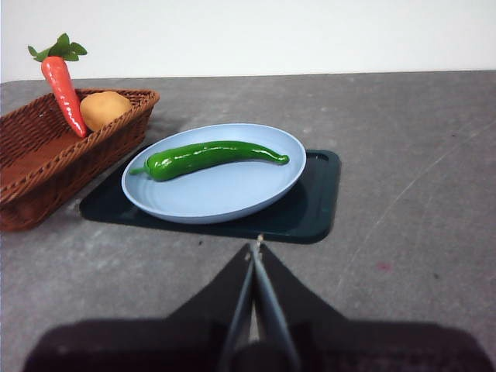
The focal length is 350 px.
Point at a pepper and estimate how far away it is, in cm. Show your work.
Pixel: (171, 163)
Edge pixels: (143, 166), (271, 149)
Size in the image = sqrt((271 - 143)^2 + (166 - 149)^2) = 129 px
True size: about 14.7 cm
Distance = focal length * true size / size in the image = 350 * 14.7 / 129 = 39.9 cm
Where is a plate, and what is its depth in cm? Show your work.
Pixel: (228, 191)
Edge pixels: (124, 192), (305, 155)
Size in the image = sqrt((305 - 124)^2 + (192 - 155)^2) = 185 px
True size: about 19.0 cm
Distance = focal length * true size / size in the image = 350 * 19.0 / 185 = 35.9 cm
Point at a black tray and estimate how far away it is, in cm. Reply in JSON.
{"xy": [300, 217], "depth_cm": 32.8}
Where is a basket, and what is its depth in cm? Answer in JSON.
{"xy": [47, 163], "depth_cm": 33.8}
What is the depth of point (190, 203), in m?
0.36
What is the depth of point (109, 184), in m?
0.41
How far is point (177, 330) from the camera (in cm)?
5.6
